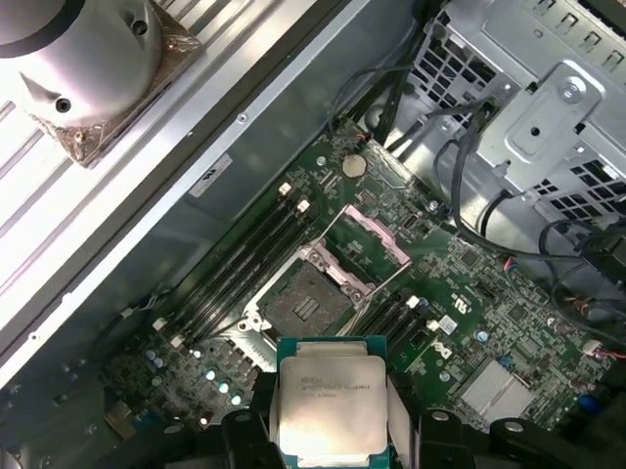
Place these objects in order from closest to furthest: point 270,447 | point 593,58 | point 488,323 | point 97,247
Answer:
point 270,447, point 97,247, point 593,58, point 488,323

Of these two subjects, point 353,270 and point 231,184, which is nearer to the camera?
point 231,184

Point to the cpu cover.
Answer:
(382, 234)

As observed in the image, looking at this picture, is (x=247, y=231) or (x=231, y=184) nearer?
(x=231, y=184)

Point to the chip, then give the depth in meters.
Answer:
[333, 401], 0.153 meters

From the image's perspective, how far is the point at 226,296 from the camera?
321 millimetres

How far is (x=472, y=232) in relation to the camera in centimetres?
31.3

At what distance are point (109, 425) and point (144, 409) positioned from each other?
3.1 cm

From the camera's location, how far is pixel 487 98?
0.280 metres

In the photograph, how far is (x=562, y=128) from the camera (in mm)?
244

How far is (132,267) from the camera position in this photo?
22.7cm

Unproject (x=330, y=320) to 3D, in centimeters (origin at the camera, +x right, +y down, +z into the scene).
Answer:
(1.6, 6.7, 31.6)

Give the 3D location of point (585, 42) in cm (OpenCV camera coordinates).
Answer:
(17.5, -12.5, 24.5)

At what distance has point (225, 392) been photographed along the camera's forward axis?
0.310 metres

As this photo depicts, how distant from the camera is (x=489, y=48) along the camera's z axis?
25.2cm

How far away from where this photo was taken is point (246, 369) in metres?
0.312

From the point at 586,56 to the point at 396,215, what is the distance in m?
0.163

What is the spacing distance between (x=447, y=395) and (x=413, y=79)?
0.875 ft

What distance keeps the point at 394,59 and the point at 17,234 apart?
0.376m
